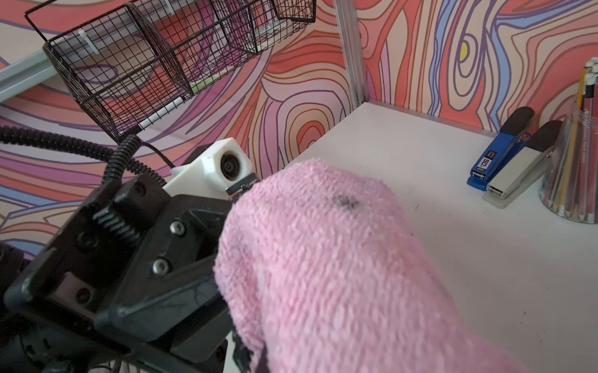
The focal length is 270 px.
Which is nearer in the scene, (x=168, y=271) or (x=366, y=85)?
(x=168, y=271)

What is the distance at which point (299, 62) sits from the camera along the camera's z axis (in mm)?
633

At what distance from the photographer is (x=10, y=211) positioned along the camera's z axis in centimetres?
44.1

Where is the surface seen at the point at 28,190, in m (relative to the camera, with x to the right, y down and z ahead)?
(-0.448, 0.006, 0.444)

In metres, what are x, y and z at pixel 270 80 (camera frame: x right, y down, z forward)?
(-0.067, -0.229, 0.610)

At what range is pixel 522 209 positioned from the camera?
39.9 cm

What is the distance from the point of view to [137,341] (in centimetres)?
11.7

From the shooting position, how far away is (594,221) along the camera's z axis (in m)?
0.35

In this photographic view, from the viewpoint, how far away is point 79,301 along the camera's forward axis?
11.5 cm

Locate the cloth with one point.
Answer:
[344, 291]

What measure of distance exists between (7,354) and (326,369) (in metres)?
0.19

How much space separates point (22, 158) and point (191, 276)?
0.51 meters

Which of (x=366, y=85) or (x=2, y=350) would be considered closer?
(x=2, y=350)

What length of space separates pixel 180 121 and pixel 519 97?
634 millimetres

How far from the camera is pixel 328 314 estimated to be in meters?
0.07

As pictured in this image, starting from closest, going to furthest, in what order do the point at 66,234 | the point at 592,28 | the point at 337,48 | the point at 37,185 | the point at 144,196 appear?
the point at 66,234 < the point at 144,196 < the point at 592,28 < the point at 37,185 < the point at 337,48

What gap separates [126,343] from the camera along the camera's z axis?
0.383ft

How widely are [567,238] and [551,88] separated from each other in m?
0.23
